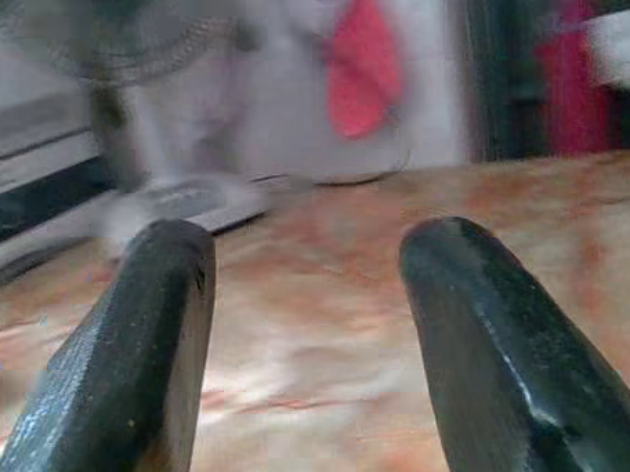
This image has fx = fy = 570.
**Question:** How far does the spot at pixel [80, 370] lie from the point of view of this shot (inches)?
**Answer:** approx. 2.4 inches

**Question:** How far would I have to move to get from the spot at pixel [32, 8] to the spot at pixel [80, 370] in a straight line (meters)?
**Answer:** approx. 0.730 meters

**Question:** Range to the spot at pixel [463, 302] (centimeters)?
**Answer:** approx. 7.7 centimeters

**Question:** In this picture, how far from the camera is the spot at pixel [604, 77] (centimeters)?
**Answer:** approx. 75.9 centimeters

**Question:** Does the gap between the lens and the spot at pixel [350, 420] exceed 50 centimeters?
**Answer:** no

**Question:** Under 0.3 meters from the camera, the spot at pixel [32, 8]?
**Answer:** no

